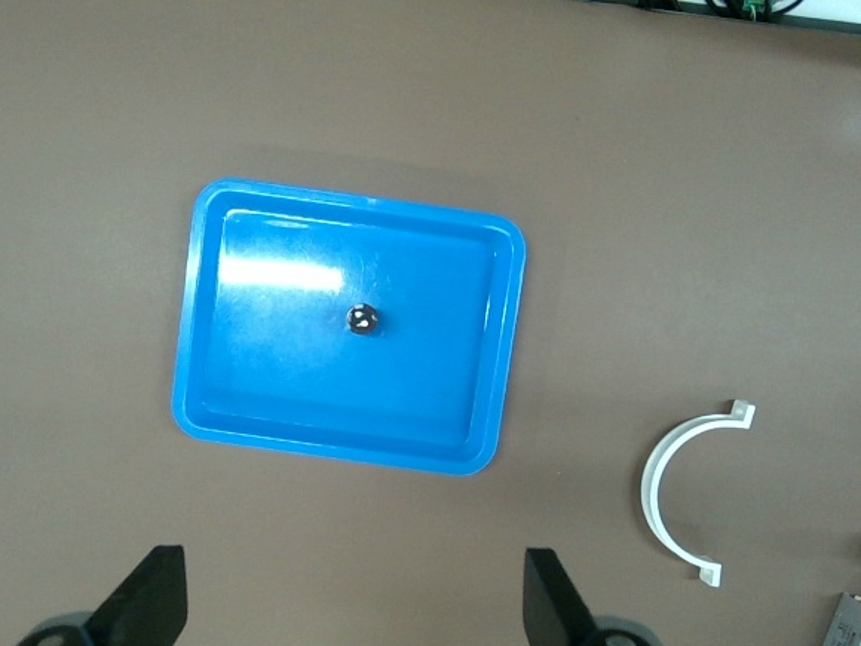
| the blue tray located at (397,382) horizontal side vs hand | Right. |
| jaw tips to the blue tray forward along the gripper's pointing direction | 44.6 cm. |
